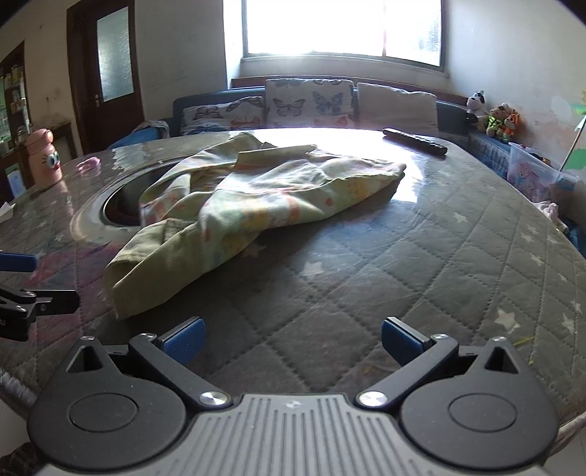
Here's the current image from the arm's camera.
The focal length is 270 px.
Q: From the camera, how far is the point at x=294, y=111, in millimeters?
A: 1642
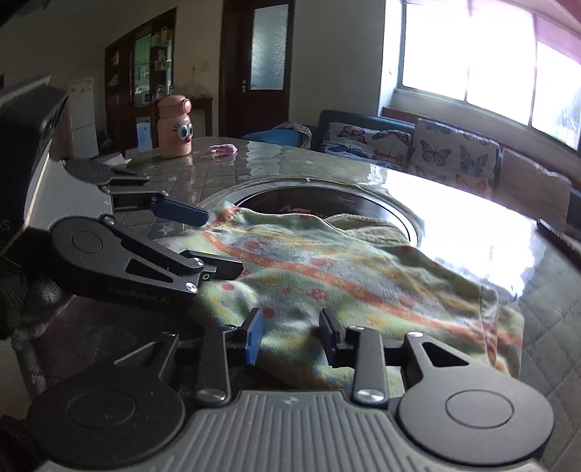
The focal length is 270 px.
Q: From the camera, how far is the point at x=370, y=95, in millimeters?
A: 1741
